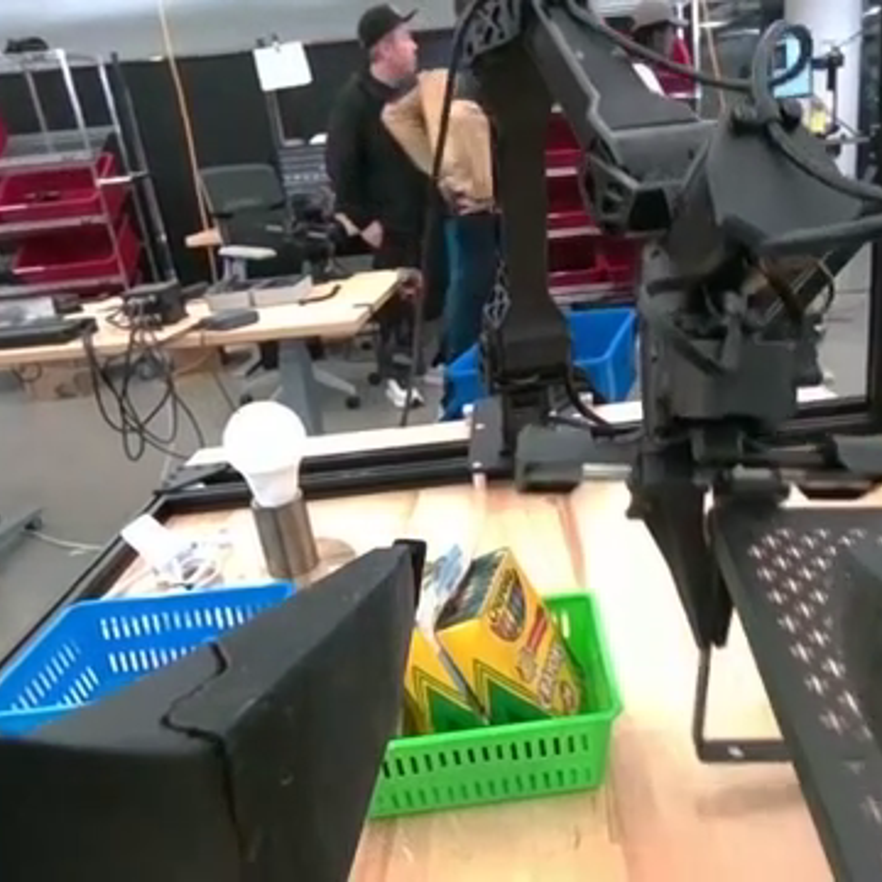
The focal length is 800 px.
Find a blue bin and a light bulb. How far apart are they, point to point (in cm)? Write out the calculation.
Blue bin: pixel (113, 638), depth ≈ 52.6 cm
Light bulb: pixel (265, 429), depth ≈ 57.4 cm
Gap across the image ≈ 16.4 cm
Depth gap = 57.4 - 52.6 = 4.8 cm
Straight-line distance = sqrt(gap across the image^2 + depth gap^2) = sqrt(16.4^2 + 4.8^2) = 17.1 cm
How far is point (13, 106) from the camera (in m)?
3.911
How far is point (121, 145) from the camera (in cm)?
397.5
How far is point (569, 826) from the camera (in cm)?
39.0
